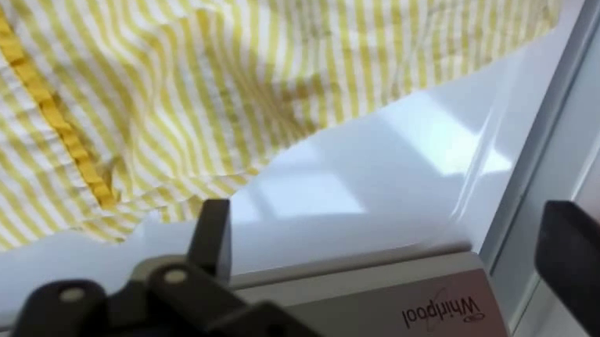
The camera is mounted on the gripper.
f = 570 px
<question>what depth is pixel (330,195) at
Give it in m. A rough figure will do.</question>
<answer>around 0.35m</answer>
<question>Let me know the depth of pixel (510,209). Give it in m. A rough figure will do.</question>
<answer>around 0.49m</answer>
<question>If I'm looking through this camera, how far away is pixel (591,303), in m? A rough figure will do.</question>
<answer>around 0.14m</answer>
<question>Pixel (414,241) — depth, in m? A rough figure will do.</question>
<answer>around 0.41m</answer>
